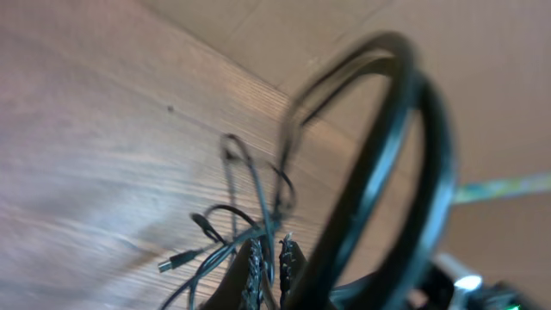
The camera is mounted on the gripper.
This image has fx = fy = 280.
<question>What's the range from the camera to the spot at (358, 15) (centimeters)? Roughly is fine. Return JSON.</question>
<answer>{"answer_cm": 44}</answer>
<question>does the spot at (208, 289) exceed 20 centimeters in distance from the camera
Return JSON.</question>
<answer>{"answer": true}</answer>
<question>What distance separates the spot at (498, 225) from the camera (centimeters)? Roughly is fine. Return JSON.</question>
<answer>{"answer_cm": 81}</answer>
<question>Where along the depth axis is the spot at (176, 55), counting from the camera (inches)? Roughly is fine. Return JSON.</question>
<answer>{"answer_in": 20}</answer>
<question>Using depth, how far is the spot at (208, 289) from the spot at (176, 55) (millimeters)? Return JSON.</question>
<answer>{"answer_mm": 397}</answer>
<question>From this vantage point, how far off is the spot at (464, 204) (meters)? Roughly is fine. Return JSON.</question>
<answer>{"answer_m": 0.91}</answer>
